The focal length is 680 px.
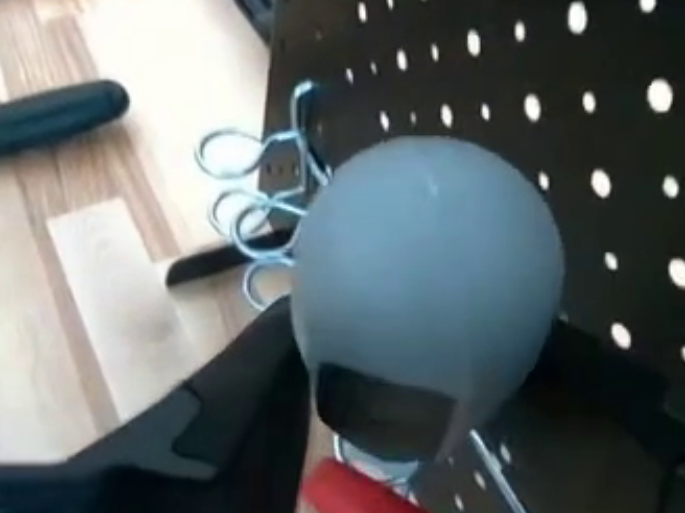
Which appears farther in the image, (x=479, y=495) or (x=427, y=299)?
(x=479, y=495)

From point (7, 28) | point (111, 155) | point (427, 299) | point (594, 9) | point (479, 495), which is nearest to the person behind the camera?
point (427, 299)

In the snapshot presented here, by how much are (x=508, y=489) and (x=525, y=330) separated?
5.97 inches

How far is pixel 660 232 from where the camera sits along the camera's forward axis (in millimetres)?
138

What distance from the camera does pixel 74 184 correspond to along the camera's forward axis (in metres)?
0.391

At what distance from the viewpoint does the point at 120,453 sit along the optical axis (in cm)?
6.1

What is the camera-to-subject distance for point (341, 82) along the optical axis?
0.241 meters

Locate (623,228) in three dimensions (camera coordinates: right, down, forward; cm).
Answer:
(6.1, -0.6, 14.7)

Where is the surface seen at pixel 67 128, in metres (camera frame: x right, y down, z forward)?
(-0.162, -0.076, 0.393)

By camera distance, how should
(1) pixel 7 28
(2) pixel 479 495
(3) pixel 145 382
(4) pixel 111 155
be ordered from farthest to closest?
(1) pixel 7 28, (4) pixel 111 155, (3) pixel 145 382, (2) pixel 479 495

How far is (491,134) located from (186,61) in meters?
0.342

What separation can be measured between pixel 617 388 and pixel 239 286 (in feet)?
1.007

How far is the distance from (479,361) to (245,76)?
423 millimetres

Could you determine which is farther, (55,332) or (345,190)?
(55,332)

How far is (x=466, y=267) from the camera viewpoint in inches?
2.91

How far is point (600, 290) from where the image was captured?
0.521 ft

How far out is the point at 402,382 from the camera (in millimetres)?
78

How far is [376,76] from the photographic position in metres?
0.218

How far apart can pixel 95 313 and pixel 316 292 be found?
0.295 meters

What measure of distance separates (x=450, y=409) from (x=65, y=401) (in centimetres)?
28.2

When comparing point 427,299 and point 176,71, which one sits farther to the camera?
point 176,71

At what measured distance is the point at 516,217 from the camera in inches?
3.06

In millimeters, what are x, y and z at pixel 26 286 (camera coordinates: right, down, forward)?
(-163, 15, 349)
